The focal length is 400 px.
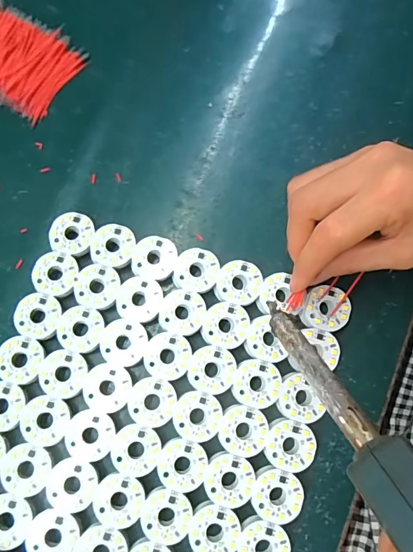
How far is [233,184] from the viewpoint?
1.001 ft

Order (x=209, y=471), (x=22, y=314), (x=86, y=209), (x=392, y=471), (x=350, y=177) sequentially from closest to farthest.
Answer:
(x=392, y=471)
(x=350, y=177)
(x=209, y=471)
(x=22, y=314)
(x=86, y=209)

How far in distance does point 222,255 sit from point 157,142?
105 millimetres

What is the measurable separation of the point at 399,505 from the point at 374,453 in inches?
0.77

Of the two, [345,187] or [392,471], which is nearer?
[392,471]

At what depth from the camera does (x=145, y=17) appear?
352mm

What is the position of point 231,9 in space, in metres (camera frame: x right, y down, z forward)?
(0.022, -0.217, 0.346)

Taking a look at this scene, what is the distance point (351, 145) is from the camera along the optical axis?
307mm

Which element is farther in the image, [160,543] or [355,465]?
[160,543]

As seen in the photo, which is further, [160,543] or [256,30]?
[256,30]

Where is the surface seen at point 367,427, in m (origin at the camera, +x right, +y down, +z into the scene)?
(0.069, 0.065, 0.164)

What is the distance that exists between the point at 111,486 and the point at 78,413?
50mm

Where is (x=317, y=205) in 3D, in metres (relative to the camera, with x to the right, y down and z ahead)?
(0.065, -0.040, 0.231)

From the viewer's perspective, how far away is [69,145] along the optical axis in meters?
0.324

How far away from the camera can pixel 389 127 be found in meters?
0.308

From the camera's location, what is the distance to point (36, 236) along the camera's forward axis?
0.303 meters

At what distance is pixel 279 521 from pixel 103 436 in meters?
0.122

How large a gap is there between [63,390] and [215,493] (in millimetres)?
117

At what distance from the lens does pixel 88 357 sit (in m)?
0.269

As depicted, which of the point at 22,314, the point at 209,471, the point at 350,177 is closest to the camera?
the point at 350,177

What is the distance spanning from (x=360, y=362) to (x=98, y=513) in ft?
0.633

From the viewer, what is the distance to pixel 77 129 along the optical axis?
32.8 centimetres

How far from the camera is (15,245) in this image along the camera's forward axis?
0.304 meters
